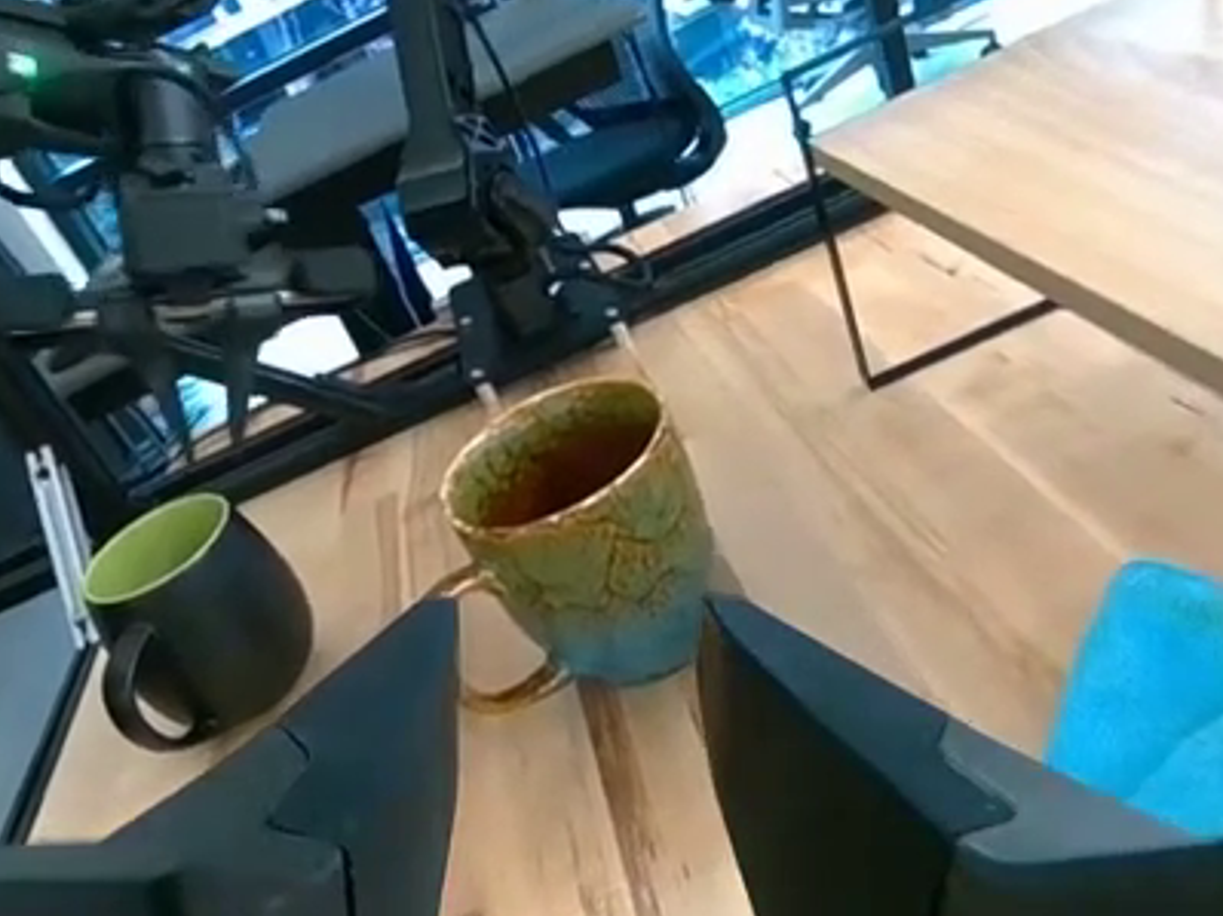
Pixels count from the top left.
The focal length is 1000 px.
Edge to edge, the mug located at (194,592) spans 10 cm.
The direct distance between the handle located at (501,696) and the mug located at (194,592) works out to 16 cm.
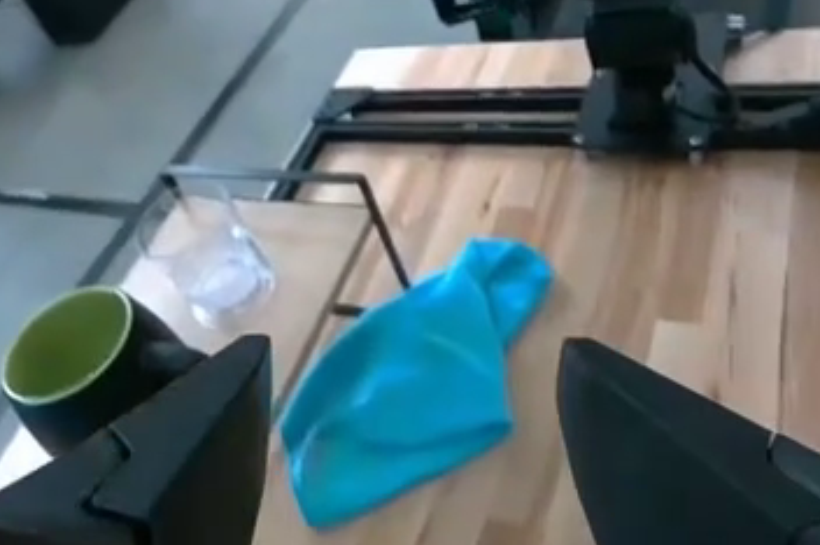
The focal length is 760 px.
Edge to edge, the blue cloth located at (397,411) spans 15 cm.
